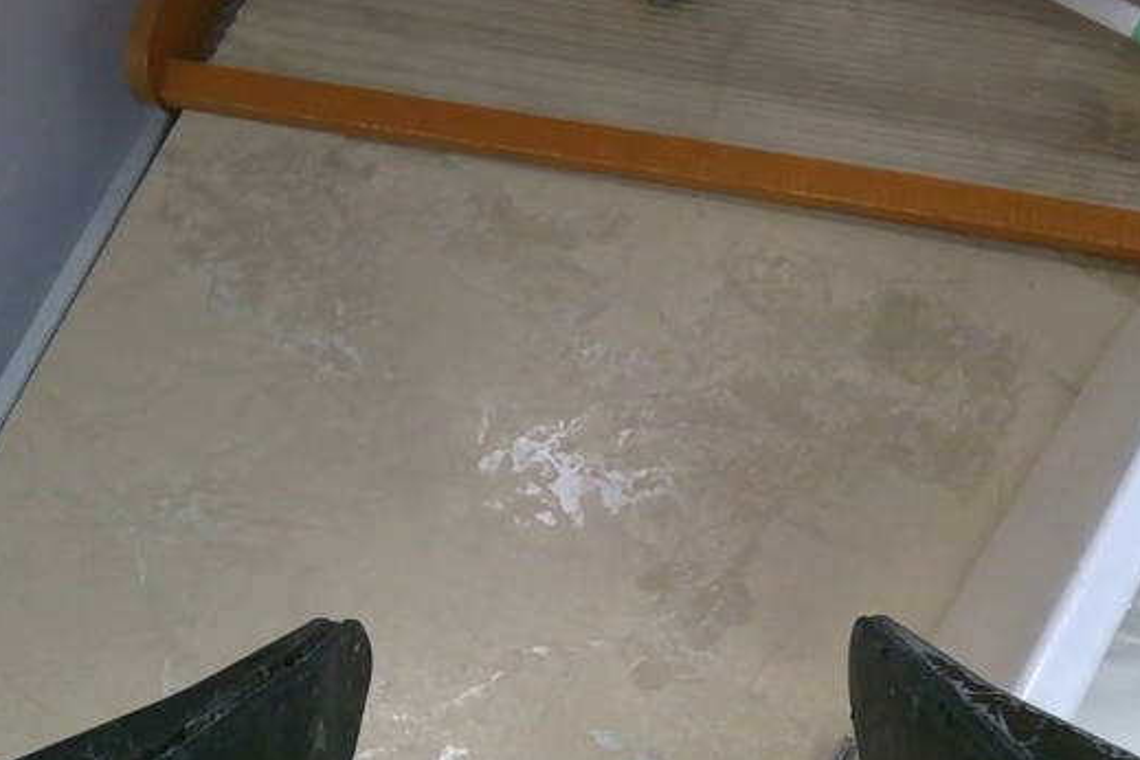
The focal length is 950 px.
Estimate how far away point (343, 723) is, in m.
0.138
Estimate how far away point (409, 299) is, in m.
0.405
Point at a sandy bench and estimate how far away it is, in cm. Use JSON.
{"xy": [587, 339], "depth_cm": 40.5}
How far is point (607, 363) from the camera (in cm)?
40.3
